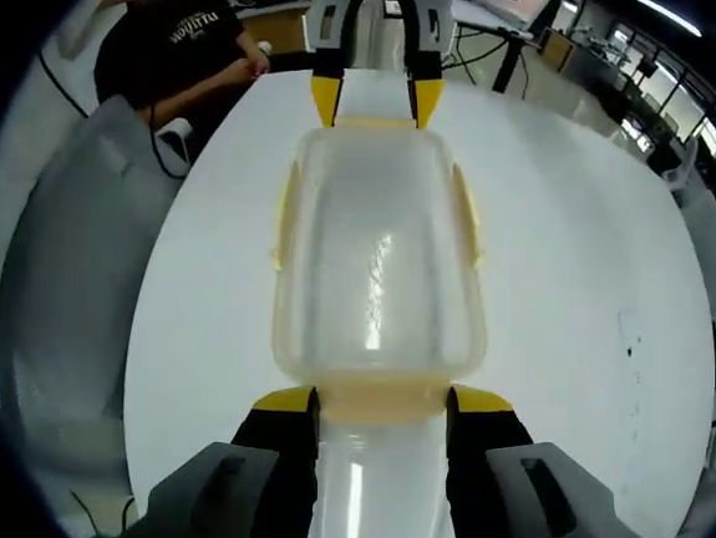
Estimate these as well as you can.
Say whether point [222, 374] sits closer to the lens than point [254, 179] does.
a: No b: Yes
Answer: b
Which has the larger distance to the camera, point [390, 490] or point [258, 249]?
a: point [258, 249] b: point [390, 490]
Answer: a
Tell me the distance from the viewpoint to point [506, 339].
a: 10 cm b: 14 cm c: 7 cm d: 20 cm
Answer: d
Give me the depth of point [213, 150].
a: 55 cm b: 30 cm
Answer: b
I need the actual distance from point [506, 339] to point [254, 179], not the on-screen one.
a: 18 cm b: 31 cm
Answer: b
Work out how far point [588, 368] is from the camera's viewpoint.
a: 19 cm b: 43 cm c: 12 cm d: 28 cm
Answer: a
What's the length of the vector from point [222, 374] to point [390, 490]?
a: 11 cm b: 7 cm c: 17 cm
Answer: c
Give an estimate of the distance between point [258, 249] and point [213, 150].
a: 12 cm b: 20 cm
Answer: b
